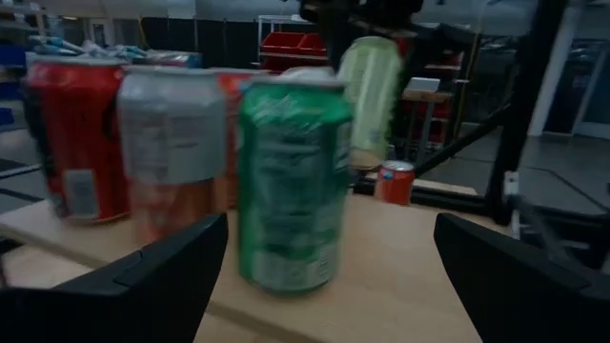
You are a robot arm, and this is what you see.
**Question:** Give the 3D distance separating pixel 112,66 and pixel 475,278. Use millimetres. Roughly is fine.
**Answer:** Approximately 258mm.

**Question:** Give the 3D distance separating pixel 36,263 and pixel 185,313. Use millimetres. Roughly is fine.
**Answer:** Approximately 492mm.

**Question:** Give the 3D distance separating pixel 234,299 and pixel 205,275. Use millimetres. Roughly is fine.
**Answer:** Approximately 109mm.

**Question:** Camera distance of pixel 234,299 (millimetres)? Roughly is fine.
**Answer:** Approximately 185mm.

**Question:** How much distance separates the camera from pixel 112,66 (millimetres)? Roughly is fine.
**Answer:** Approximately 223mm.

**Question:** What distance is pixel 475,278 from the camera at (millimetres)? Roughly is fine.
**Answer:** Approximately 87mm.

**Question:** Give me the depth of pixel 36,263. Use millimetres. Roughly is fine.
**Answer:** Approximately 420mm.

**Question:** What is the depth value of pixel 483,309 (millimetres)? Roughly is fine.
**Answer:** Approximately 84mm.

